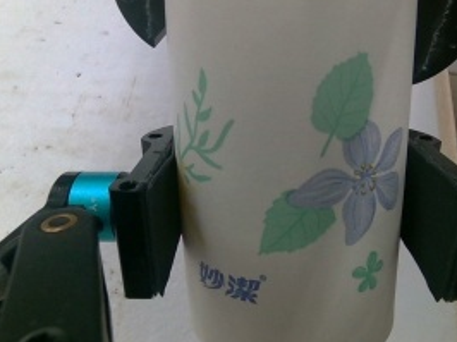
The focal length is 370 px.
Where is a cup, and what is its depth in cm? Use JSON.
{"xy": [292, 116], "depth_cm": 6.2}
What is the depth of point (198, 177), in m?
0.070
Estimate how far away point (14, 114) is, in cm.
20.2
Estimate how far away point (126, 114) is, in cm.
20.0
